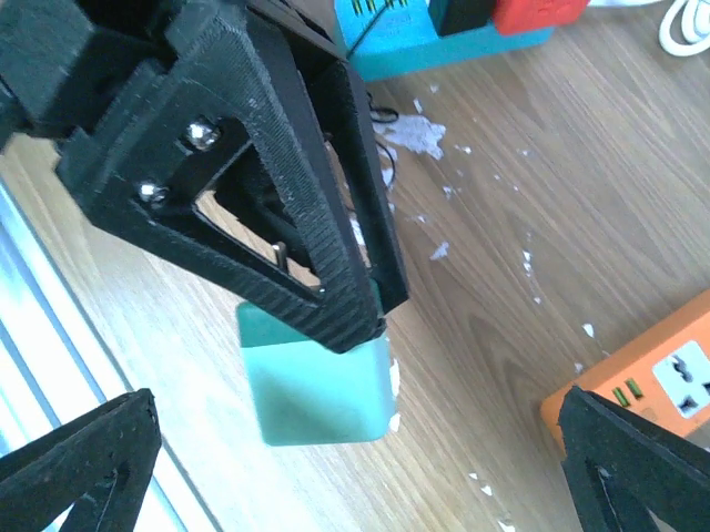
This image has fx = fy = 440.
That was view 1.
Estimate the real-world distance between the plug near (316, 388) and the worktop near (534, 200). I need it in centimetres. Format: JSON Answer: {"value_cm": 23.6}
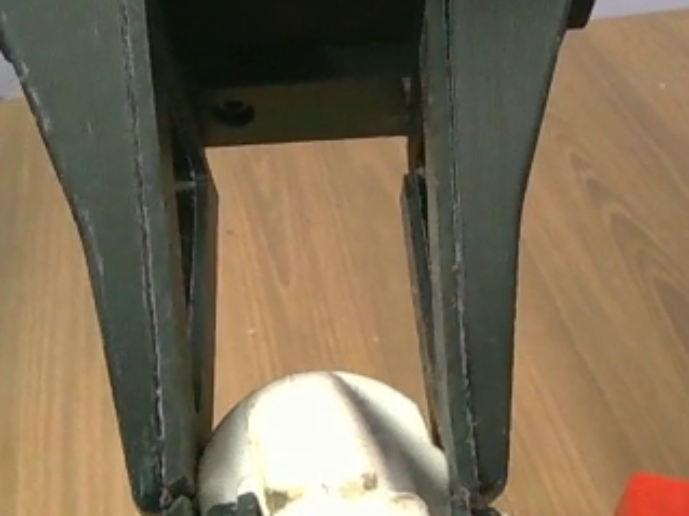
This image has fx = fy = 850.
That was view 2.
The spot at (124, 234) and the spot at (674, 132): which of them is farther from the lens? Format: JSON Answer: {"value": "spot at (674, 132)"}
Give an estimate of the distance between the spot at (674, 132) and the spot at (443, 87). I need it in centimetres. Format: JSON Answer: {"value_cm": 53.1}
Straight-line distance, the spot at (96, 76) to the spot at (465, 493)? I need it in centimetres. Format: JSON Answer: {"value_cm": 6.5}
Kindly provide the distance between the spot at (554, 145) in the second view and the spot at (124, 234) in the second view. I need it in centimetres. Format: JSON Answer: {"value_cm": 51.2}
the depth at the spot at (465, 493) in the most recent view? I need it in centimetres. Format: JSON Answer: {"value_cm": 9.7}
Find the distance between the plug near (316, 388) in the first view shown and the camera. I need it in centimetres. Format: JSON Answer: {"value_cm": 12.3}
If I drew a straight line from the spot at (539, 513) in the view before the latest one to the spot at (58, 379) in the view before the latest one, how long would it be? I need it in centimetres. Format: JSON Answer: {"value_cm": 30.8}
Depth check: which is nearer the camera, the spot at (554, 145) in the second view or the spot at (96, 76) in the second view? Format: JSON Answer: {"value": "spot at (96, 76) in the second view"}
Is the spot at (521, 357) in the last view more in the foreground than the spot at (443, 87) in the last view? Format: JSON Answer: {"value": false}
